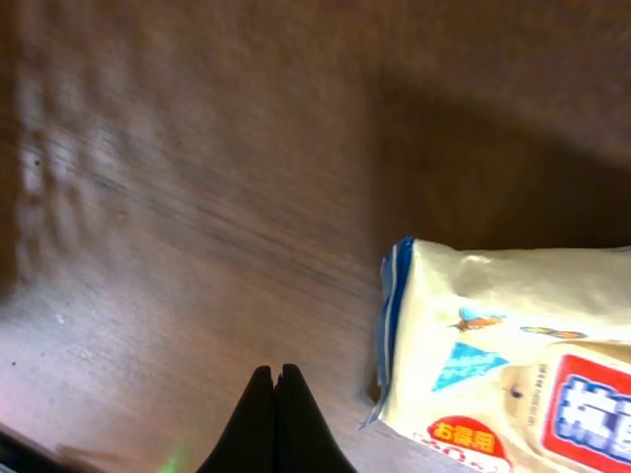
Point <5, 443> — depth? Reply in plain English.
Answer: Its depth is about 38.4 cm.
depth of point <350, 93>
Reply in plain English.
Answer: Somewhere near 15.8 cm.
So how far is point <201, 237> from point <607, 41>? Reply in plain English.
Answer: ~17.1 cm
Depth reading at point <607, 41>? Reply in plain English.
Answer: Point <607, 41> sits about 13.3 cm away.
